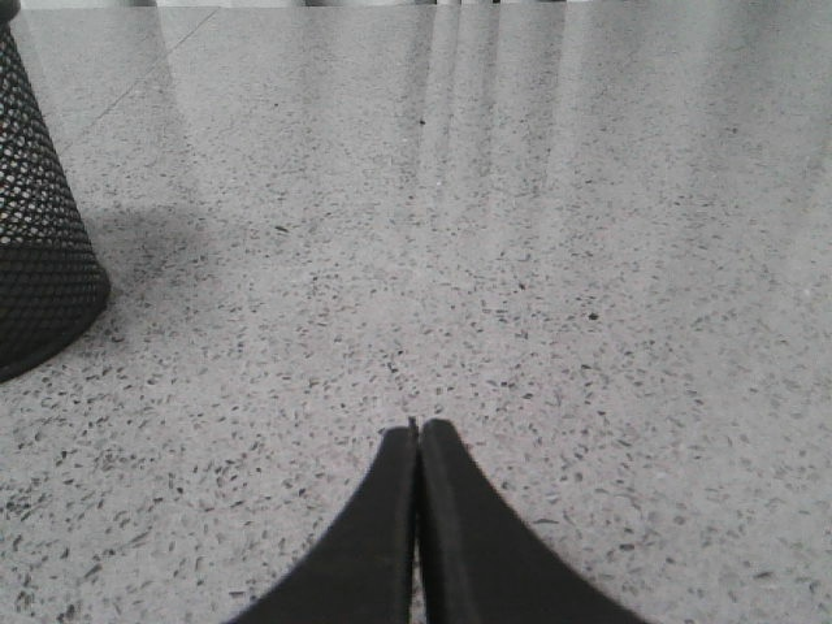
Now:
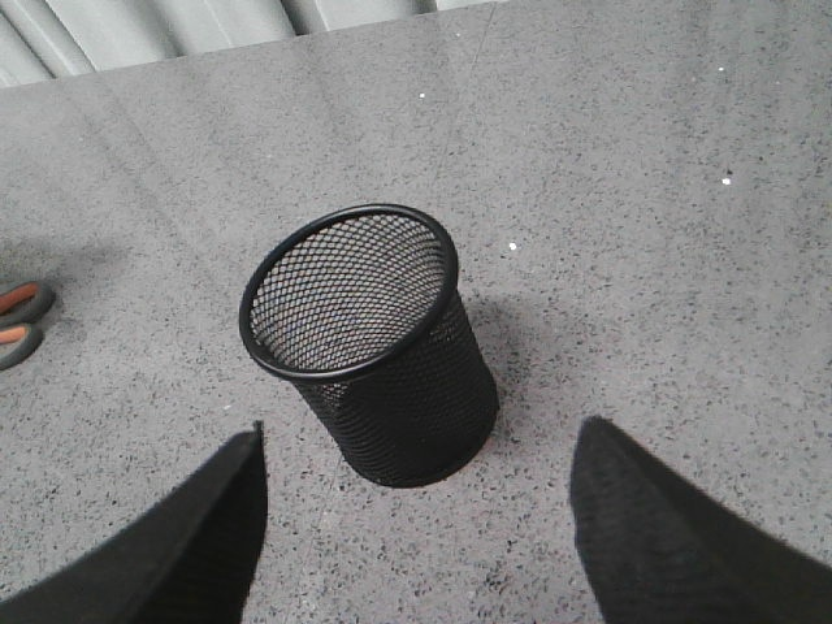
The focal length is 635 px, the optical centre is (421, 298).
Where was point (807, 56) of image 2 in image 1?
[499, 58]
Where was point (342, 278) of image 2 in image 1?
out of view
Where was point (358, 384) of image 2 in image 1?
out of view
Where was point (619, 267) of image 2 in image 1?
[298, 184]
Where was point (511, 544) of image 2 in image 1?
[67, 455]
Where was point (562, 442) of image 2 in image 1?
[182, 337]
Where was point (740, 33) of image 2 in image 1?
[444, 41]
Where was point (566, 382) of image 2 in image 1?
[206, 280]
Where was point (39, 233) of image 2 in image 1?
out of view
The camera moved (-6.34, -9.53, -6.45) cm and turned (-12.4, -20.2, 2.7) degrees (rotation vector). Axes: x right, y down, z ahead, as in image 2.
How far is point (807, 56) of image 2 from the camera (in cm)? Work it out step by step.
Match in image 1: (499, 58)
Lens distortion: small
With the camera's turn undone = (499, 58) rotated by (12.4, 20.2, -2.7) degrees = (757, -171)
Parallax in y = -171 - 56 = -227 px
Pixels from centre = -171 - 298 = -469 px
Depth = (focal length × move down - pixels from centre × move ahead) / parallax = (635 × (-9.53) - (-469) × (-6.45)) / (-227) = (-6051.55 - 3025.05) / (-227) = -9076.6 / (-227) = 40.0 cm
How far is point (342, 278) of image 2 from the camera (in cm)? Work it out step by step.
Match in image 1: out of view, so can't triangulate
Estimated depth ≈ 29.5 cm
